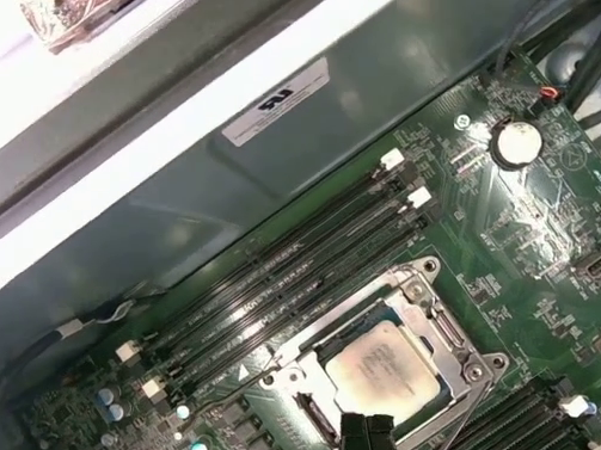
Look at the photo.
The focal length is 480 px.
Operator: What would you say the width of the chip at (382, 368) is? [centimeters]
Robot: about 4.3 cm
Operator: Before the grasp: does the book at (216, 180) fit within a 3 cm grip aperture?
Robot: no book visible
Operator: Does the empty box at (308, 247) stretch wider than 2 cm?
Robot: not in the image
